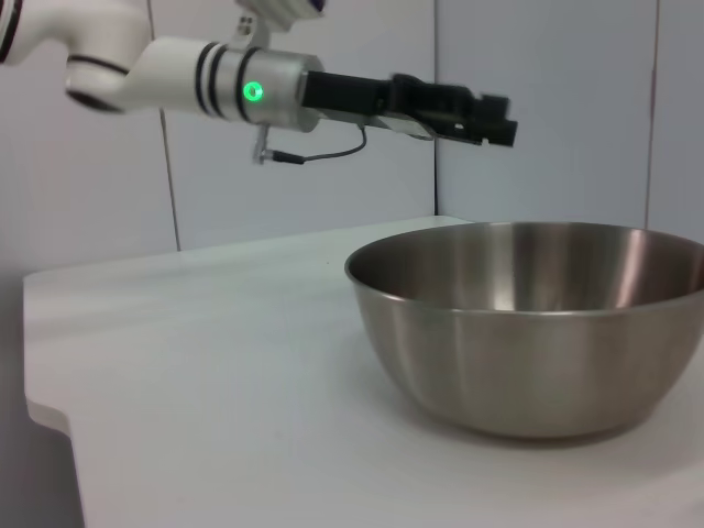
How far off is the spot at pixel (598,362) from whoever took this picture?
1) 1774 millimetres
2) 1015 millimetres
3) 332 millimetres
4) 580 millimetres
3) 332 millimetres
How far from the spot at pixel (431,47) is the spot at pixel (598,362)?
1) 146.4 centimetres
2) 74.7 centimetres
2) 74.7 centimetres
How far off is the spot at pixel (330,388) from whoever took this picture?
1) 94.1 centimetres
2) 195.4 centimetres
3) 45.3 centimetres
3) 45.3 centimetres
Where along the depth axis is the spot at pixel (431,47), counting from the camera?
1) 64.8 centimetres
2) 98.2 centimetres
2) 98.2 centimetres
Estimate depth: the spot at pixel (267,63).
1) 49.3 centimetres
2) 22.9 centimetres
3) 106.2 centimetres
1) 49.3 centimetres
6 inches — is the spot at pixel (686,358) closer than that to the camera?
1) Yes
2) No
2) No
